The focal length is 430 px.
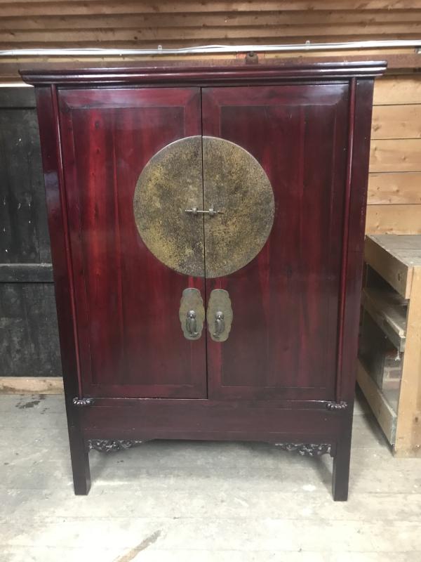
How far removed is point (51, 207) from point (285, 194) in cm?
81

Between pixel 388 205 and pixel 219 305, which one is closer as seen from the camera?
pixel 219 305

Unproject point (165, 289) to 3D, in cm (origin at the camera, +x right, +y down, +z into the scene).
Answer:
(-17, 3, 158)

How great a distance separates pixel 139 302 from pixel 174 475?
80 cm

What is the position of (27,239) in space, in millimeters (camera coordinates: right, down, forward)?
(-998, -227, 2352)

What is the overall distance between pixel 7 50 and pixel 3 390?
185 centimetres

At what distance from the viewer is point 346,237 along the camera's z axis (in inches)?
57.9

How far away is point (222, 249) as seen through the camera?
4.96 feet

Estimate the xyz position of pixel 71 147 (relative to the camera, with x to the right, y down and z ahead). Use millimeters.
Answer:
(-471, -454, 1468)

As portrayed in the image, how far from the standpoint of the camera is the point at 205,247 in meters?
1.51

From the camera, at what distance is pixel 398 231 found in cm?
236

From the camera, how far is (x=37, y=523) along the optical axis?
1604 mm

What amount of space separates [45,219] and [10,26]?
3.01 feet

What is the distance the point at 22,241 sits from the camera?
2355 mm

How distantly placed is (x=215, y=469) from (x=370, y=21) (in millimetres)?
2135

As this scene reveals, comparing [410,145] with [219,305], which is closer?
[219,305]

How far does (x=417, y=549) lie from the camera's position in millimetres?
1457

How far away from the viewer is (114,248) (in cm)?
155

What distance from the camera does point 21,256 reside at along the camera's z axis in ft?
7.80

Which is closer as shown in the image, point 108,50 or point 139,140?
point 139,140

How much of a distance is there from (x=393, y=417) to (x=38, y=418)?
1.77 metres
